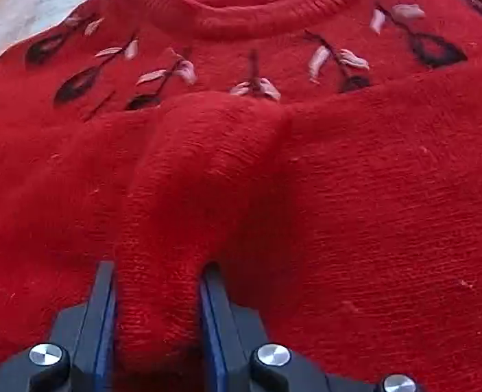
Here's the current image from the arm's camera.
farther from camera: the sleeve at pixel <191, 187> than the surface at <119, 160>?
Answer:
no
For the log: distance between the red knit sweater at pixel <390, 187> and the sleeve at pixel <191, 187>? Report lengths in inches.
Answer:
2.3 in
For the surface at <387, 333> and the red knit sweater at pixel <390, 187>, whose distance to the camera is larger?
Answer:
the red knit sweater at pixel <390, 187>
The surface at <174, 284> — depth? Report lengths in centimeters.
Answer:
10.8 cm
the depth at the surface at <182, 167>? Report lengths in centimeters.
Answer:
11.5 cm
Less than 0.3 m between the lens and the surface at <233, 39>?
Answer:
yes
